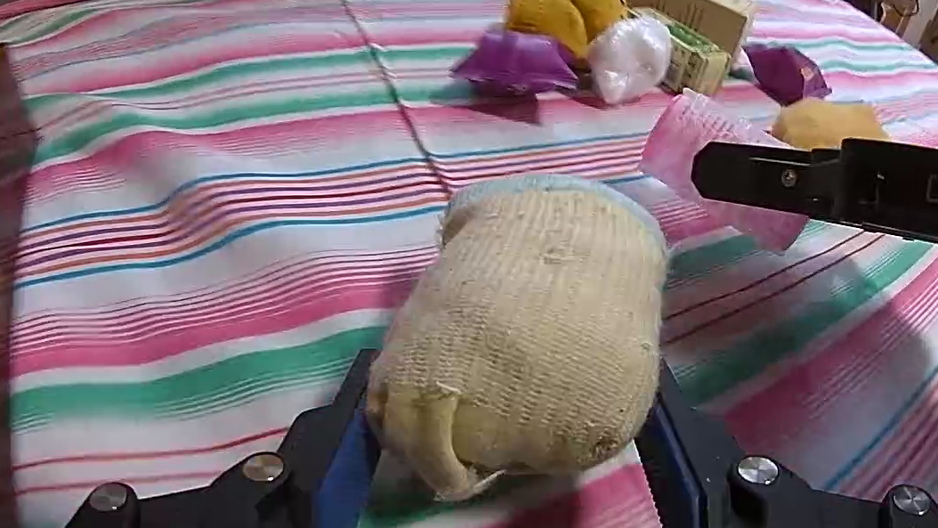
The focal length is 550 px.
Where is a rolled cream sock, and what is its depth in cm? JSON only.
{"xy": [529, 335], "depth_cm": 9.0}
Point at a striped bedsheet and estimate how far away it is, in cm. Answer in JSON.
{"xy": [155, 148], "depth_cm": 19.1}
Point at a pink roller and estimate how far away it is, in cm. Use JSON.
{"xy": [699, 139], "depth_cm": 17.8}
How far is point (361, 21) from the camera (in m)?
0.313
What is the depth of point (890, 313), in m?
0.192
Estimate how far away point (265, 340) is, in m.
0.143
